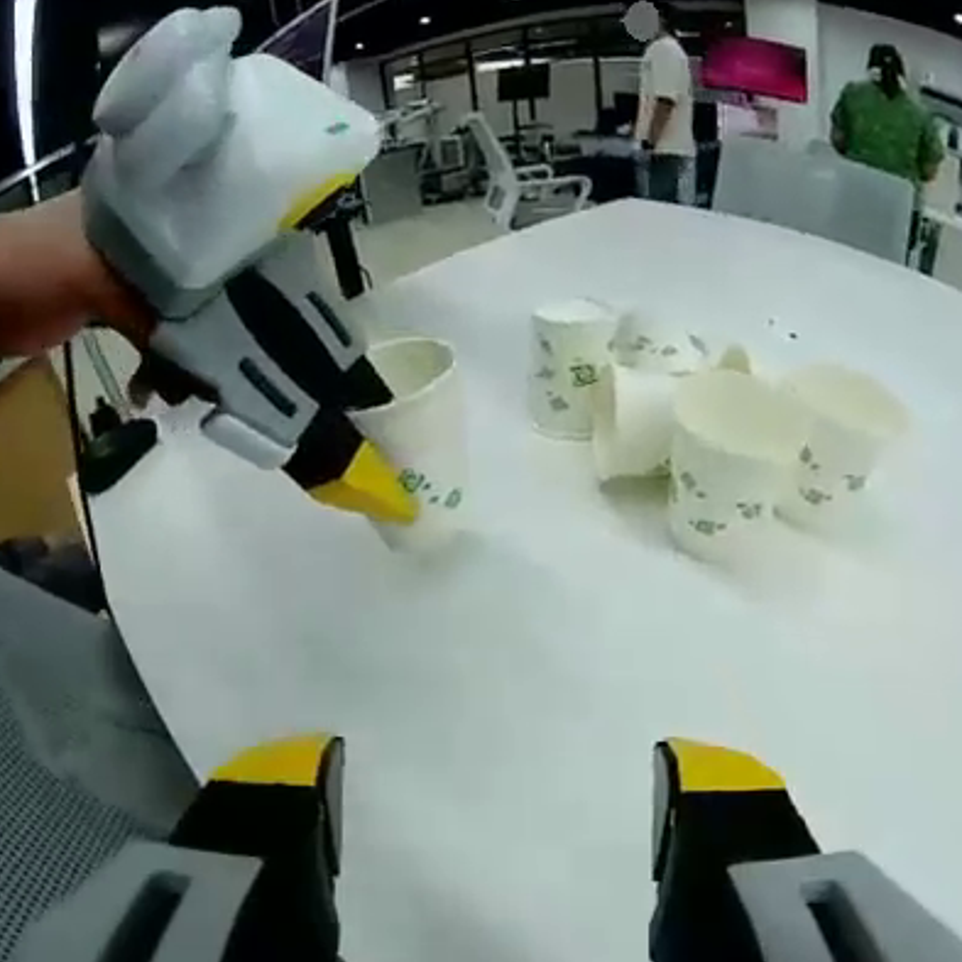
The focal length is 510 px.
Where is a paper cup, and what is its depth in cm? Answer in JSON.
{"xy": [419, 429], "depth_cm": 21.3}
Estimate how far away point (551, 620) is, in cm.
24.7
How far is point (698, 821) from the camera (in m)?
0.067
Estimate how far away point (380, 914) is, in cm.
14.4
